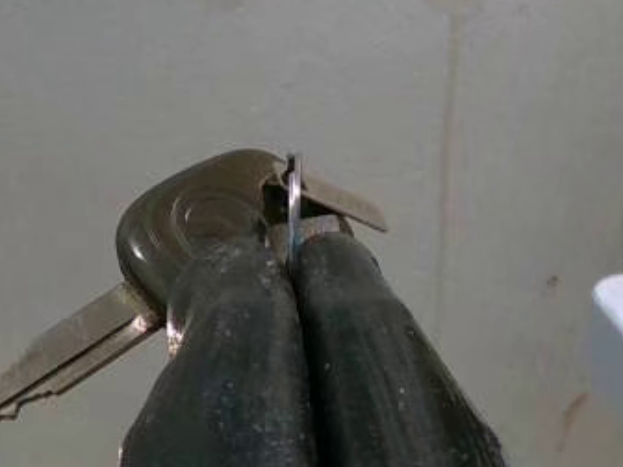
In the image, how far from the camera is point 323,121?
789 mm

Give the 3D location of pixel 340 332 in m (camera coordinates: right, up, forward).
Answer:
(0.003, -0.010, 0.073)

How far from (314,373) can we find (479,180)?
31.10 inches

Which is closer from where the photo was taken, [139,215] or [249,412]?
[249,412]

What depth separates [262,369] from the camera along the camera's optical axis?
66 mm

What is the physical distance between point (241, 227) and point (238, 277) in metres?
0.035

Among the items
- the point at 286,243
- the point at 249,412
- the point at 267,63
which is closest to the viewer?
the point at 249,412

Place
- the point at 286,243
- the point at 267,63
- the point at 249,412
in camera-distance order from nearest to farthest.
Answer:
the point at 249,412, the point at 286,243, the point at 267,63

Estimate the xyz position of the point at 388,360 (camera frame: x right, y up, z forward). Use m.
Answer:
(0.007, -0.011, 0.068)

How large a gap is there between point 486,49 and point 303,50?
0.603ft

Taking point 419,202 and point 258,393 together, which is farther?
point 419,202

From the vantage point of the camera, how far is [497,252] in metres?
0.875

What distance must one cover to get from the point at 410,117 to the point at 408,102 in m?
0.016

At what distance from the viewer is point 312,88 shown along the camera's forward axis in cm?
77.4

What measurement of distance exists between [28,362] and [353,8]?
0.679 metres

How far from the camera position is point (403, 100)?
2.591ft

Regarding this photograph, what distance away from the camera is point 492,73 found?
0.788 m

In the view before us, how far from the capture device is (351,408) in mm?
64

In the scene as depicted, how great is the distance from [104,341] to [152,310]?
0.011m

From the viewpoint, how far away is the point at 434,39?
76.6 centimetres

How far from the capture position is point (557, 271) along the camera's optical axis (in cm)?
89.2

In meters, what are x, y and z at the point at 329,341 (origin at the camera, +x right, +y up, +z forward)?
(0.001, -0.010, 0.072)

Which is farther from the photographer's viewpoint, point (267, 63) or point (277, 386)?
point (267, 63)
